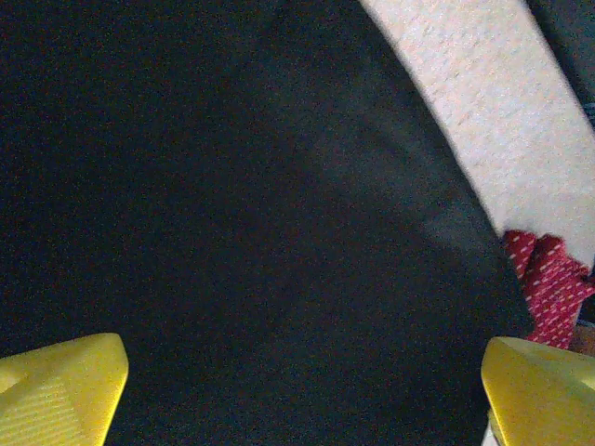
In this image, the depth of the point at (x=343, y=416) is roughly 24 centimetres.
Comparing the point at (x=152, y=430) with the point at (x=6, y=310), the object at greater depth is the point at (x=152, y=430).
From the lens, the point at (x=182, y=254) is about 16 centimetres away.
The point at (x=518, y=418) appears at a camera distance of 8 centimetres.
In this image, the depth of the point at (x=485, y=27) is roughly 28 centimetres.
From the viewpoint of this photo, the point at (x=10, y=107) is 11 centimetres away.
